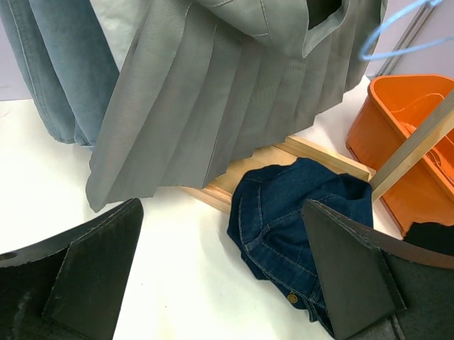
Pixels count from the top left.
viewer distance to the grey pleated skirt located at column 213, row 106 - 37 cm.
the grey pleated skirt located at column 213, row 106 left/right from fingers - Left 2 cm.
